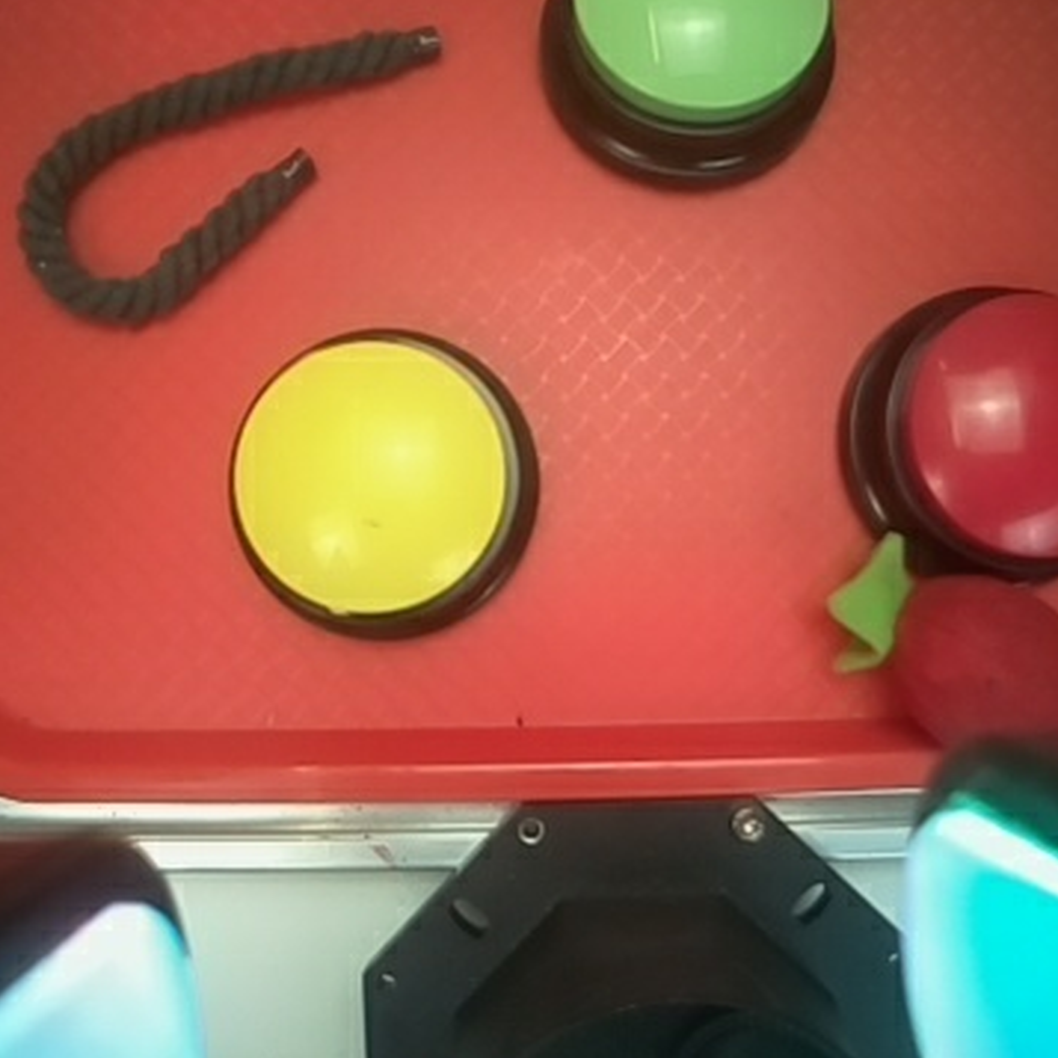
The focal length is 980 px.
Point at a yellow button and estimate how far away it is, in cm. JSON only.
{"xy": [380, 472], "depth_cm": 24.9}
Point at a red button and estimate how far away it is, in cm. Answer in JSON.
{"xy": [1029, 422], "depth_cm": 24.7}
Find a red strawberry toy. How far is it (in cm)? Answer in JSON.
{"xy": [991, 656], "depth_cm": 24.8}
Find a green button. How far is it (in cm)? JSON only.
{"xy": [697, 16], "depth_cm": 25.9}
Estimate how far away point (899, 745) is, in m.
0.273
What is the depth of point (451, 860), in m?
0.278
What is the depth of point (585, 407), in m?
0.288
